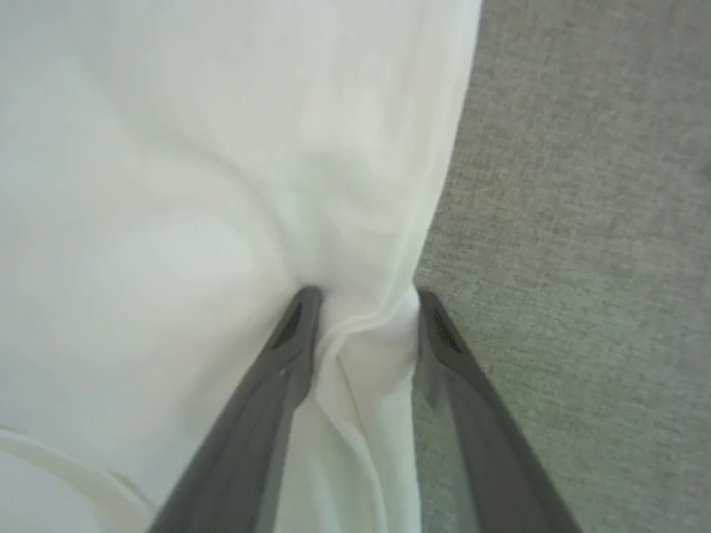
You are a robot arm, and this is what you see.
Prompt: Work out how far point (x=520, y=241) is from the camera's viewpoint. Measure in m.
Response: Approximately 0.088 m.

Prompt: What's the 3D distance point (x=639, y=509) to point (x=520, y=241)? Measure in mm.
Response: Approximately 74 mm.

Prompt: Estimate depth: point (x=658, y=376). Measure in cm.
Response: Approximately 8.5 cm.

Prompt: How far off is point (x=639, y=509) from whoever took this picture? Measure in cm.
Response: Approximately 8.8 cm.

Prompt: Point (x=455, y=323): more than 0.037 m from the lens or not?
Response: Yes.

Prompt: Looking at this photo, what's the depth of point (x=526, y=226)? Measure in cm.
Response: Approximately 8.7 cm.

